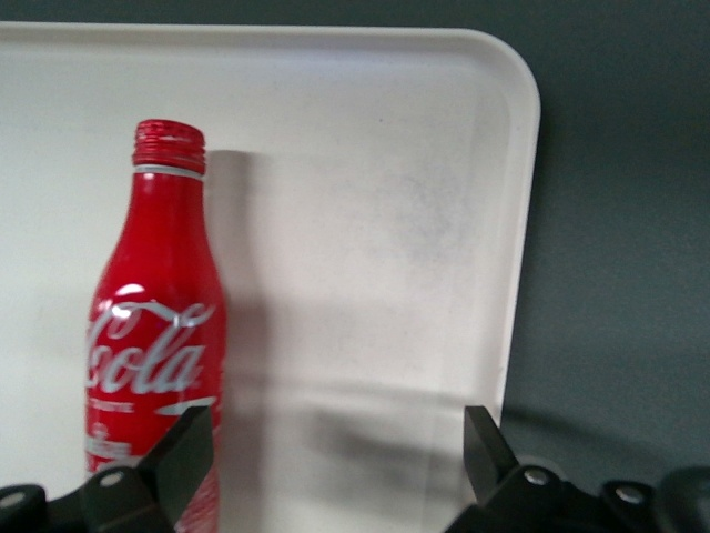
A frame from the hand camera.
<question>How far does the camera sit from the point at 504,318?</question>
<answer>About 0.18 meters.</answer>
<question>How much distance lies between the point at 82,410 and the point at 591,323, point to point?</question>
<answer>About 0.25 meters.</answer>
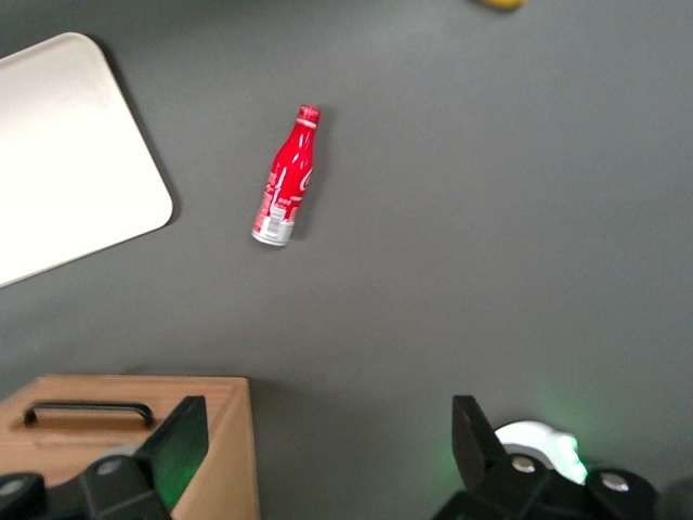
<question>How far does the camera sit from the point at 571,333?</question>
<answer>About 0.66 meters.</answer>
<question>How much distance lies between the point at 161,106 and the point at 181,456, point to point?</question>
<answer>About 0.56 meters.</answer>
